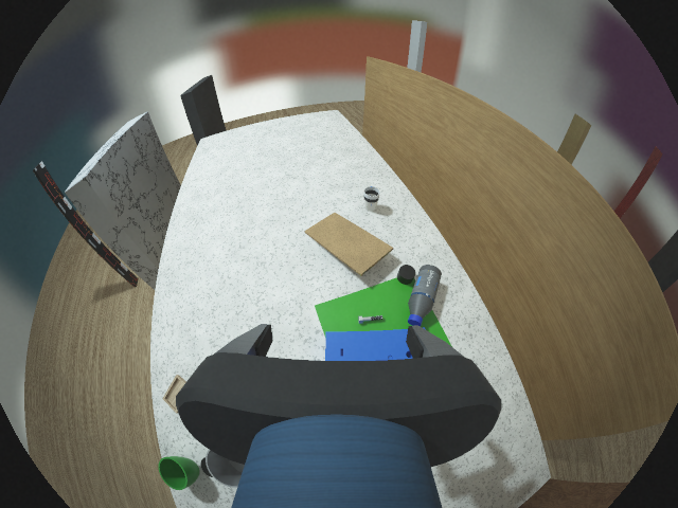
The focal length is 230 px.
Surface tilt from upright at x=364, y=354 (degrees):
90
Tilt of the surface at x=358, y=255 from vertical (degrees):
80
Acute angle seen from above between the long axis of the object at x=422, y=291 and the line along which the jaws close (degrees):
64
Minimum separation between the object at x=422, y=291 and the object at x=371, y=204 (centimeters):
24
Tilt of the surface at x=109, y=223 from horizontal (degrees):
90
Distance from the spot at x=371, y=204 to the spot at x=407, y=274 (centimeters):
24
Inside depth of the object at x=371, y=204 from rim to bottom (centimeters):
6
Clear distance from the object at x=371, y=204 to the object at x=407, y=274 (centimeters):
21
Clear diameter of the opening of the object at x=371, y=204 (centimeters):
4
